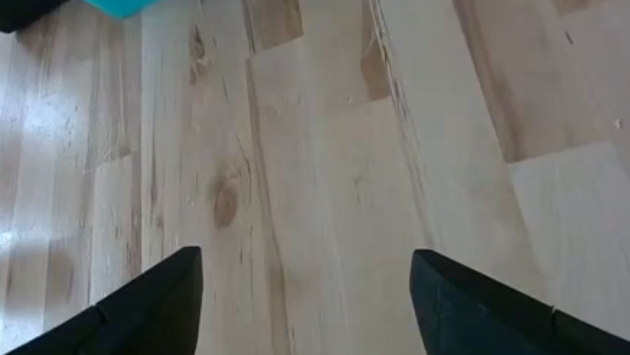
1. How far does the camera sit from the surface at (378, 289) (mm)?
239
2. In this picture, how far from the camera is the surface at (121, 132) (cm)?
34.2
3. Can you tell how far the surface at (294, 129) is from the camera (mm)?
289
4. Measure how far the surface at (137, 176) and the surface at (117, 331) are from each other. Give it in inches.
10.9
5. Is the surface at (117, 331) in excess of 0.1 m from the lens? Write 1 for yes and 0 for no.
0
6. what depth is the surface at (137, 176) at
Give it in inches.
12.6
